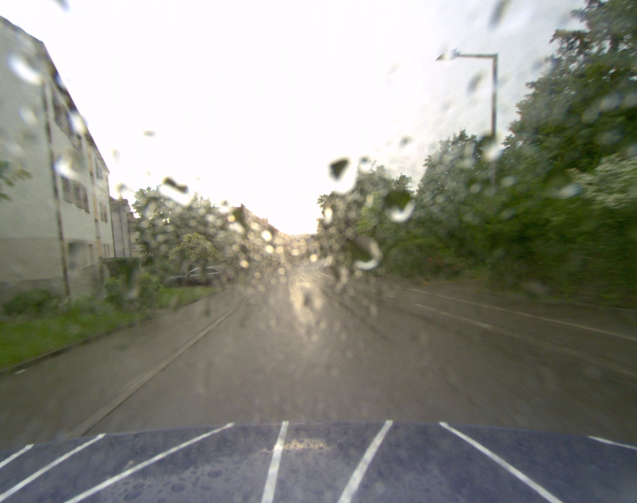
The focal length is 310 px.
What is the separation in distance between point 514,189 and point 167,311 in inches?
484

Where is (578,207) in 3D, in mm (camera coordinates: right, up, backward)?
(6705, 1126, -8920)

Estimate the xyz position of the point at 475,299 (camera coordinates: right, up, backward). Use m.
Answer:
(5.32, -1.68, -11.19)

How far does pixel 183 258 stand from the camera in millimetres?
28782

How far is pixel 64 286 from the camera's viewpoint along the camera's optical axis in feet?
30.3

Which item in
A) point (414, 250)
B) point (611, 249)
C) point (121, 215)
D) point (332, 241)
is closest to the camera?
point (611, 249)

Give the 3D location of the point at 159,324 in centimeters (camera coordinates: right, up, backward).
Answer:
(-466, -213, -838)

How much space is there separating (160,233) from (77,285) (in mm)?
28818

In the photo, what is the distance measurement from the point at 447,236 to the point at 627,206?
17.1 metres

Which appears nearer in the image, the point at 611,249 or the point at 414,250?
the point at 611,249

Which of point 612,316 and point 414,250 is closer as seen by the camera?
point 612,316

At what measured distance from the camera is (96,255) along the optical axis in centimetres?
1590

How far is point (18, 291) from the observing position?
8.48 m

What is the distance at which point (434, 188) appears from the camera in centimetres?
2358

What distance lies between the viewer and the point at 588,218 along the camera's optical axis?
25.9 ft

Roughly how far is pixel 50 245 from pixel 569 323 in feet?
46.4

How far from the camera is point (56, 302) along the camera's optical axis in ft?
24.8

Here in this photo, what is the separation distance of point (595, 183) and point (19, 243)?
1745cm

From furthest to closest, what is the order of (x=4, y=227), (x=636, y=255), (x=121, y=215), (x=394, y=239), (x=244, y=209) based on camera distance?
1. (x=244, y=209)
2. (x=121, y=215)
3. (x=394, y=239)
4. (x=4, y=227)
5. (x=636, y=255)

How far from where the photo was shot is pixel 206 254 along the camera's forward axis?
2979 cm

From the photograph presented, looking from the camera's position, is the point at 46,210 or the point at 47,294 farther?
the point at 46,210

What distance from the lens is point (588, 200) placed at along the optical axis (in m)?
9.38

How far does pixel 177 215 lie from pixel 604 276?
4040 centimetres
